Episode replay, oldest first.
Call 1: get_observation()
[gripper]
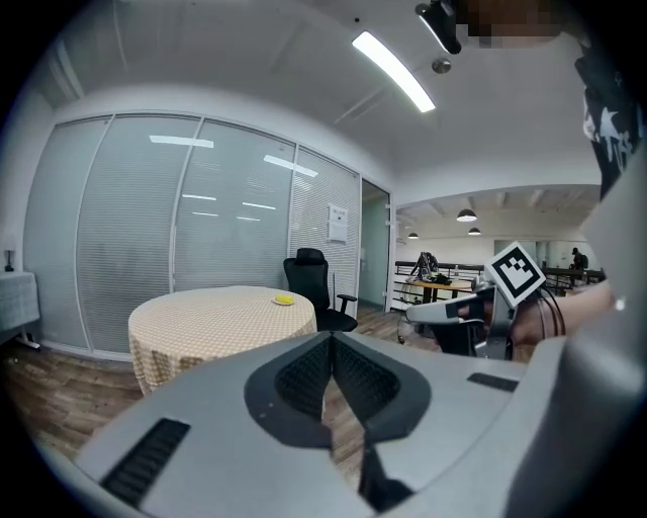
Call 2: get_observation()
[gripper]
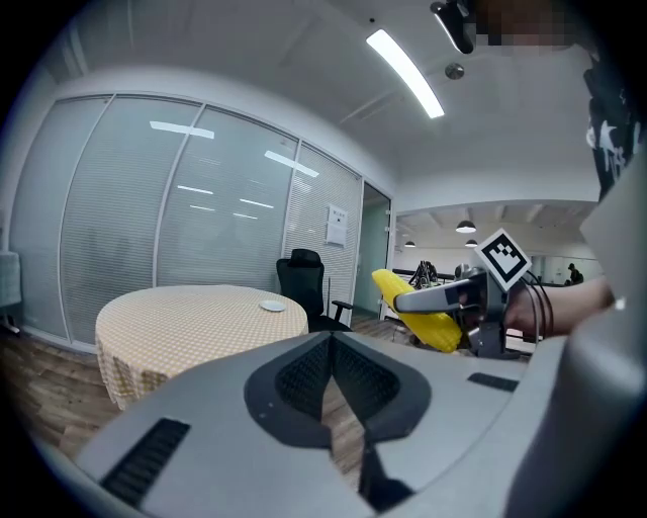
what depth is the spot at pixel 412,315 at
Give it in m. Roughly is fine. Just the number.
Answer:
0.2
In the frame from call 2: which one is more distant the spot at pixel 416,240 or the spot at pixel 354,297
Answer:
spot at pixel 416,240
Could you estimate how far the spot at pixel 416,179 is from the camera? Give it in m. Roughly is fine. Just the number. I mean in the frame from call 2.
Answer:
2.5
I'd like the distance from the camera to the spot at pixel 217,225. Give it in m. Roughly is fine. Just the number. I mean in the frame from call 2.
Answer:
1.1
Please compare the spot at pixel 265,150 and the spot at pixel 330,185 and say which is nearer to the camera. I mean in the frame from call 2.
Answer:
spot at pixel 265,150
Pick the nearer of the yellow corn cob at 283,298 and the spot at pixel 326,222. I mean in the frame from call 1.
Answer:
yellow corn cob at 283,298
